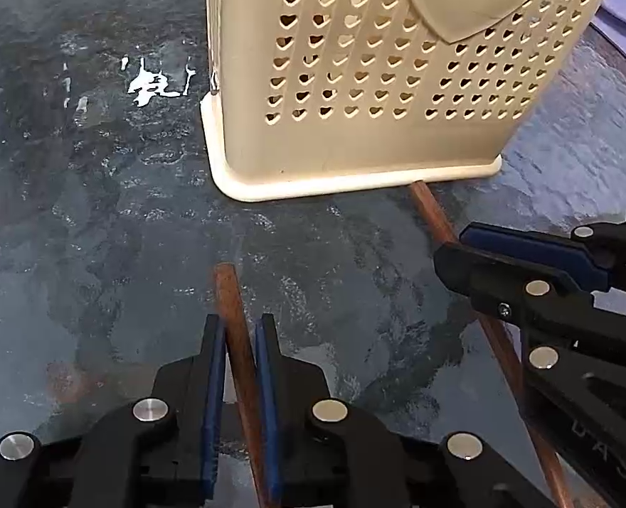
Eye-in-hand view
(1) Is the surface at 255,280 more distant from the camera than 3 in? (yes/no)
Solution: yes
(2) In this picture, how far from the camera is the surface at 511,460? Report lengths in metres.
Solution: about 0.128 m
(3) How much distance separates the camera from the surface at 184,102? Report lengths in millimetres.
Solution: about 182 mm
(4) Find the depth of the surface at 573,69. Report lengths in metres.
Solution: about 0.287 m
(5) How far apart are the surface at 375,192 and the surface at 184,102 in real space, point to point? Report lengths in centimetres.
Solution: about 9.4 cm
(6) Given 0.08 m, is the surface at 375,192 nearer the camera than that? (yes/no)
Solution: no
